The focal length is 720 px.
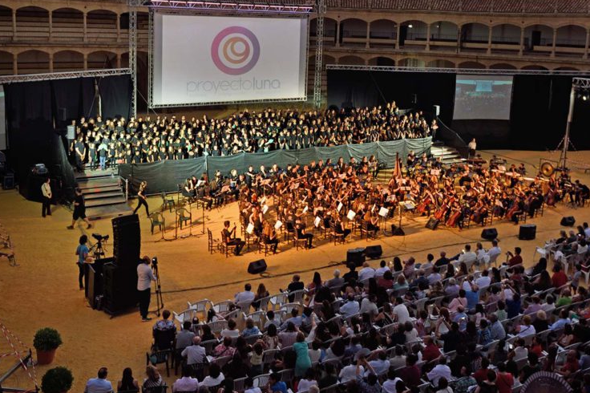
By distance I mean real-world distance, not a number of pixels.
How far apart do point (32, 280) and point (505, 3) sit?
3900cm

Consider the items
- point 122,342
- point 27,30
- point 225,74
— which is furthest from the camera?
point 27,30

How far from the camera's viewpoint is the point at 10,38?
41010 mm

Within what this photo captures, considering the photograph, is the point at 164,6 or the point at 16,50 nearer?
the point at 164,6

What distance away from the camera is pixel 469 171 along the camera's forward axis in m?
31.5

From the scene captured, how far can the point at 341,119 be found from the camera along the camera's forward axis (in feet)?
121

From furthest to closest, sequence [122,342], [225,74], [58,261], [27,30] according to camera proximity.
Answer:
1. [27,30]
2. [225,74]
3. [58,261]
4. [122,342]

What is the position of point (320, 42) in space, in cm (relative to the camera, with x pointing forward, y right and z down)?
(3804, 133, -810)

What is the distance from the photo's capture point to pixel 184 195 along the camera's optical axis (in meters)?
28.5

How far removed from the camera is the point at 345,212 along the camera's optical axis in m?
25.7

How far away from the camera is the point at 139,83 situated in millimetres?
45883

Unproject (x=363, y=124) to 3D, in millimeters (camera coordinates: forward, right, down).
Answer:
(36348, 3440, -3601)

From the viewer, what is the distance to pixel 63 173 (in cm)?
2797

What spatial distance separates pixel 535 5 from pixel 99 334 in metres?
40.7

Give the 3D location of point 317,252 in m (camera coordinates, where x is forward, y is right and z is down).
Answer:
(23.56, 0.74, 1.81)

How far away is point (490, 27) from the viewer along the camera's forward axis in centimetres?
4892

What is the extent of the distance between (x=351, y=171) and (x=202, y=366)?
648 inches

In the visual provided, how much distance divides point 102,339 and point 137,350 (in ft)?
3.41

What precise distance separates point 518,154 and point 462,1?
43.6ft

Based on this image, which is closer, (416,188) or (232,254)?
(232,254)

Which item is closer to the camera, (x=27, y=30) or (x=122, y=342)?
(x=122, y=342)

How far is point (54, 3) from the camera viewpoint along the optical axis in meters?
42.0

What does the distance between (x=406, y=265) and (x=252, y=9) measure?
20.4m
